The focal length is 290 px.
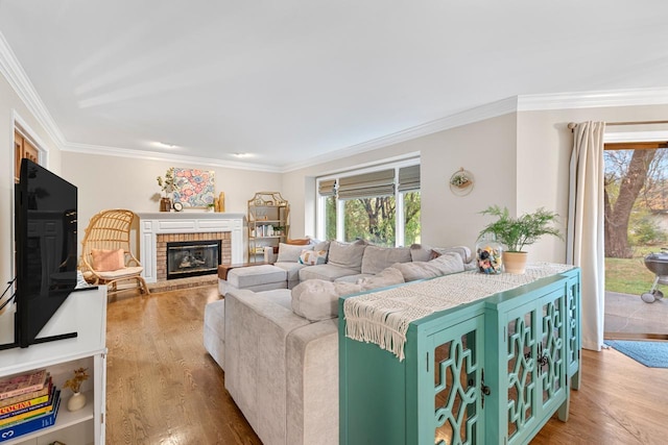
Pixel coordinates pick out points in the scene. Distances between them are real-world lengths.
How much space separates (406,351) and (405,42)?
187 centimetres

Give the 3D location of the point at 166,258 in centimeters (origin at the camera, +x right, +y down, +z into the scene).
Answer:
(-297, 65, 522)

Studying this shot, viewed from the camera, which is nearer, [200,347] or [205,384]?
[205,384]

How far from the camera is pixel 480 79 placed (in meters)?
2.46

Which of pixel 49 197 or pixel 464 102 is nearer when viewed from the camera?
pixel 49 197

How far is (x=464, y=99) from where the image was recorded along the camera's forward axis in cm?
287

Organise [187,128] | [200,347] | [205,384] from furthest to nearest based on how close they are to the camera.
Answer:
1. [187,128]
2. [200,347]
3. [205,384]

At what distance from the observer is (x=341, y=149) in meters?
4.95

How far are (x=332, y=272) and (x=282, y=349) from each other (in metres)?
2.62

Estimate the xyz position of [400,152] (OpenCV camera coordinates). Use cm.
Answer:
(92, -97, 408)

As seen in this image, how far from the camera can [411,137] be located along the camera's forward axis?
12.8ft

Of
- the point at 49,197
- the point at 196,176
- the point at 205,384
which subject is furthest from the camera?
the point at 196,176

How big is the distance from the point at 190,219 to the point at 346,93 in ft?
13.2

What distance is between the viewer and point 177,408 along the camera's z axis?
1.89 meters

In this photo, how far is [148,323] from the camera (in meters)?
3.35

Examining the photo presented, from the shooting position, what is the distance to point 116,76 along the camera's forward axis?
239 centimetres

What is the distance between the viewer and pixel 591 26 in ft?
5.85

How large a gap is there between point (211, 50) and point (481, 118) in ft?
8.69

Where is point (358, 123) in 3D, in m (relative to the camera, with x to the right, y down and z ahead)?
(0.30, -1.22, 3.62)

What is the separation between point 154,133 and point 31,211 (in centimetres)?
324

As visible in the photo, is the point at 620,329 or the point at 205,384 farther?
the point at 620,329

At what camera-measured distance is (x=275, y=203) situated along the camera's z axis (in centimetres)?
647

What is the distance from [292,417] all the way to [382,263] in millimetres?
2549
